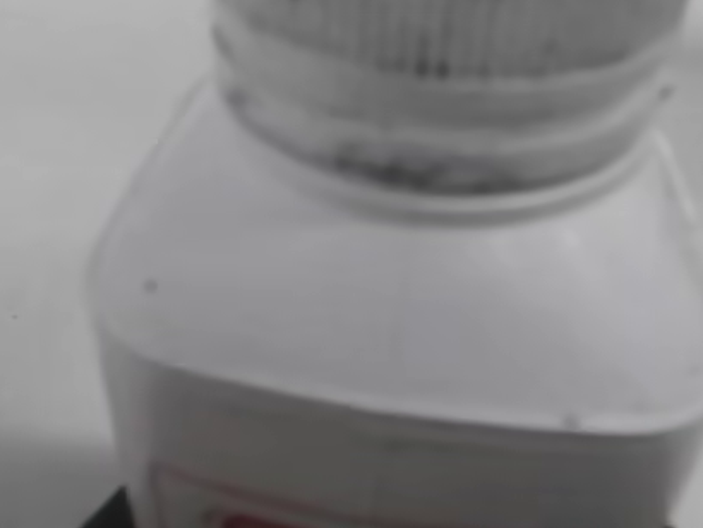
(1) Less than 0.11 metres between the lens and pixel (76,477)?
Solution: No.
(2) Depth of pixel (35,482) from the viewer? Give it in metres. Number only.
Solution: 0.152
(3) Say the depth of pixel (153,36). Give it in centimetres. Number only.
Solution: 28.6
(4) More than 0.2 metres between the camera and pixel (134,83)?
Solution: Yes.
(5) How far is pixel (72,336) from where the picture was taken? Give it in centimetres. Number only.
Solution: 17.9
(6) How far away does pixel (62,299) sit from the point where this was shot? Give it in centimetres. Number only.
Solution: 18.8
